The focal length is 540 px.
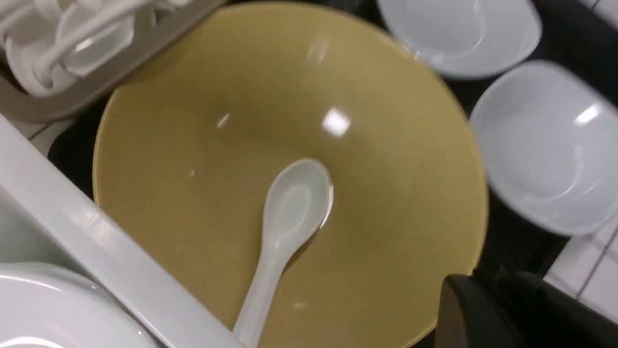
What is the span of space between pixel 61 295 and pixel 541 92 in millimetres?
386

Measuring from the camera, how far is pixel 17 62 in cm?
30.4

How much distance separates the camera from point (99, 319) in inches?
8.17

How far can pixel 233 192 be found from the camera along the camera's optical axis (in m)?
0.367

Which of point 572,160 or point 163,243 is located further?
point 572,160

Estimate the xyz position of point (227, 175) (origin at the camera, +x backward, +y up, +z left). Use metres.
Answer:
(-0.369, -0.001, 0.056)

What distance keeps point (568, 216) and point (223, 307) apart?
252 millimetres

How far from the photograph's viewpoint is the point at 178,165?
13.51 inches

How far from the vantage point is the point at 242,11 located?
339 mm

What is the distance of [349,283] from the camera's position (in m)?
0.341

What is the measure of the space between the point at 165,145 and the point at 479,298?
26.5 cm

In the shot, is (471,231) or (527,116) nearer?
(471,231)

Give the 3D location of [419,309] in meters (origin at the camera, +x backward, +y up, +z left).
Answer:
(-0.304, -0.075, -0.061)

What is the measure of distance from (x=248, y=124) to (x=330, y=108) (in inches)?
2.29

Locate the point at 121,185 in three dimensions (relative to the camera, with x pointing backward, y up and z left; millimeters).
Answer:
(-297, -6, 104)

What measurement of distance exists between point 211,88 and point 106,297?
0.583 ft

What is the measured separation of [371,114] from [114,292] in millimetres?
223

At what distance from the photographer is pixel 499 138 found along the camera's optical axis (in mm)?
428

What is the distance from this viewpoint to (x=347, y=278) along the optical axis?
0.344 m

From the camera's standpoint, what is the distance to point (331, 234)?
372mm

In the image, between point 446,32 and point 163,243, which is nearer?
point 163,243
